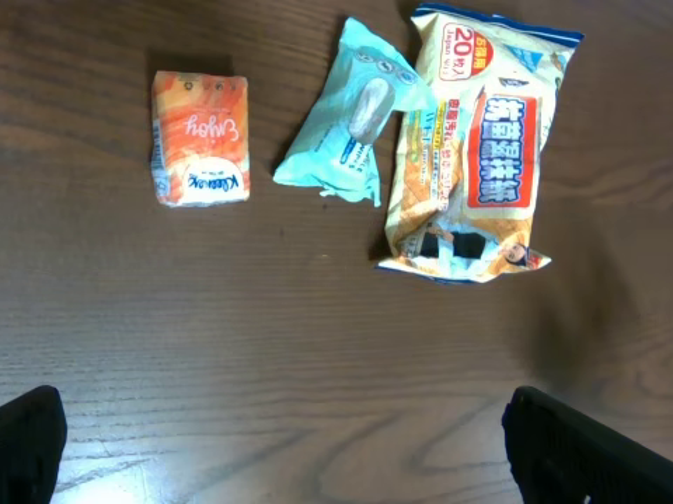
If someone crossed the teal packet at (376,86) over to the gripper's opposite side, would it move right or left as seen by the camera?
left
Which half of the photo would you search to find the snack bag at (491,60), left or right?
right
